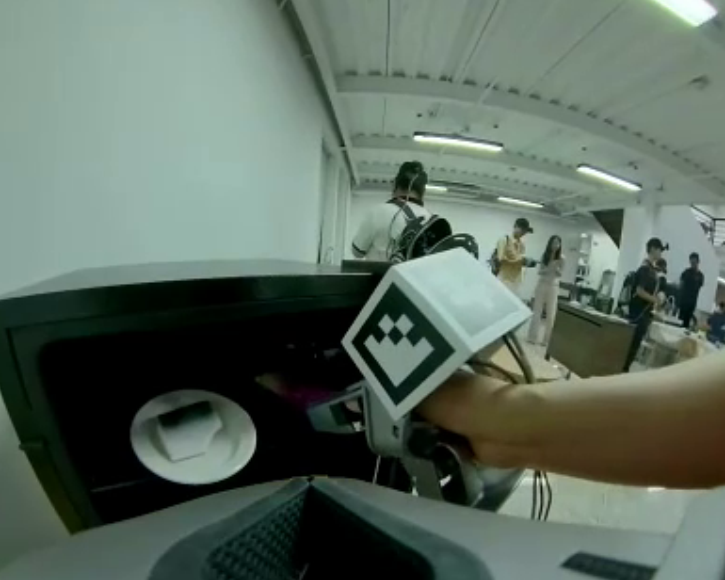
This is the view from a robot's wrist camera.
Compare the depth of pixel (x=366, y=530) and pixel (x=241, y=226); which is closer to the camera? Pixel (x=366, y=530)
Where in the image do you see the plate, and how far from the camera (in inches)? (x=191, y=432), 9 inches
